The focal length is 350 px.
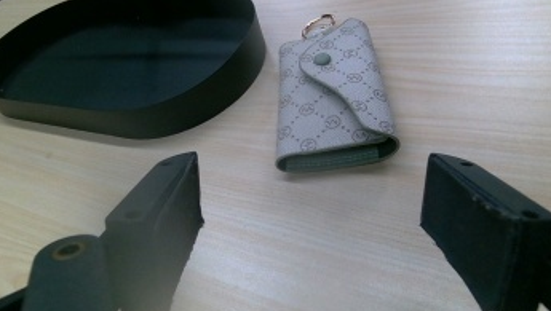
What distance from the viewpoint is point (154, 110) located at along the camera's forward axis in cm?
22.5

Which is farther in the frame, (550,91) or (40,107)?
(40,107)

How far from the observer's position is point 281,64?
23.0 centimetres

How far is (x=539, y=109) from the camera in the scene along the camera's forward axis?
18.2 cm

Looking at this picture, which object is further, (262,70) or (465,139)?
(262,70)

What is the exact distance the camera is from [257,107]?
239 mm

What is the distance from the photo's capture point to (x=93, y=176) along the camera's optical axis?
0.237 m

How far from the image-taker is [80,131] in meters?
0.273

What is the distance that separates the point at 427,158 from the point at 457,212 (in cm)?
10.7

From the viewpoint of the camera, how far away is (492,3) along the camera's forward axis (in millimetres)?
243

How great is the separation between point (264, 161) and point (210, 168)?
35 millimetres

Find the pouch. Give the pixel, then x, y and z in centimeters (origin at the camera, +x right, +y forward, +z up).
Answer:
[334, 106], at (3.3, 19.0, 2.7)

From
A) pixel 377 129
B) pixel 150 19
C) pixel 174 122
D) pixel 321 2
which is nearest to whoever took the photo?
pixel 377 129

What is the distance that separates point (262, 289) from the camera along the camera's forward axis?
0.528ft

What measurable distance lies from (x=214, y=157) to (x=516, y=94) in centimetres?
17.9

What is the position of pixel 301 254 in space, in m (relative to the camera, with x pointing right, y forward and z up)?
(0.012, 0.167, -0.047)

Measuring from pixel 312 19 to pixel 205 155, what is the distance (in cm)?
15.0

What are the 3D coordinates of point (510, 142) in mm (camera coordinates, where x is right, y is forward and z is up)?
(120, 174, 7)
